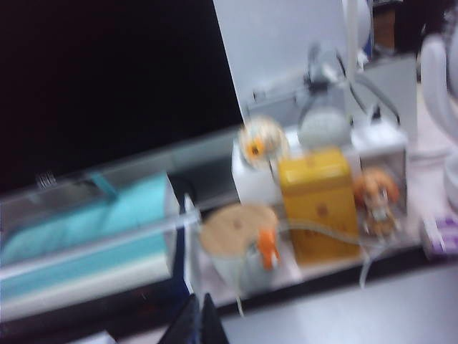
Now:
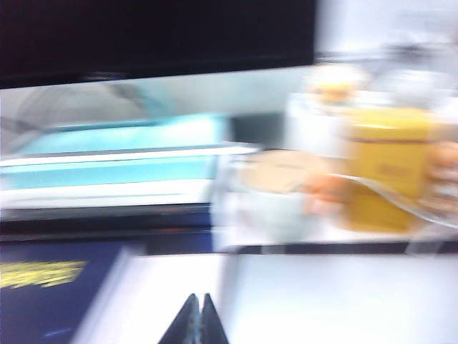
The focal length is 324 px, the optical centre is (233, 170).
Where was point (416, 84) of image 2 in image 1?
[333, 126]
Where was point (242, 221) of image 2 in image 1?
[213, 276]
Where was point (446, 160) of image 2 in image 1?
[370, 189]
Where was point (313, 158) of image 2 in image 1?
[261, 208]
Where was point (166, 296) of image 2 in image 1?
out of view
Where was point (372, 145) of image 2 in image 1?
[305, 193]
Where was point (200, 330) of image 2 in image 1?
on the gripper
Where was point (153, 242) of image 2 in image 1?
[134, 322]
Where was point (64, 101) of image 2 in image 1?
hidden
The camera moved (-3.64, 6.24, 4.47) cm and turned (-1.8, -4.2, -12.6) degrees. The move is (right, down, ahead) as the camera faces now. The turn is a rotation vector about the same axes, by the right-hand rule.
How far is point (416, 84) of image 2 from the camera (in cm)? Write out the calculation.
In image 1: (333, 126)
Lens distortion: small
Without the rotation = (333, 126) rotated by (1.8, 4.2, 12.6) degrees = (369, 141)
Shift in y = 141 - 84 = 57 px
Pixels from centre = 141 - 170 = -29 px
Depth = (focal length * move down - pixels from centre * move ahead) / shift = (324 * 6.24 - (-29) * 4.47) / 57 = (2021.76 - (-129.63)) / 57 = 2151.39 / 57 = 37.7 cm
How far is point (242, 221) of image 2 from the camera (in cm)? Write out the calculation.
In image 1: (213, 276)
Lens distortion: small
Without the rotation = (213, 276) rotated by (1.8, 4.2, 12.6) degrees = (215, 260)
Shift in y = 260 - 221 = 39 px
Pixels from centre = 260 - 170 = 90 px
Depth = (focal length * move down - pixels from centre * move ahead) / shift = (324 * 6.24 - 90 * 4.47) / 39 = (2021.76 - 402.3) / 39 = 1619.46 / 39 = 41.5 cm
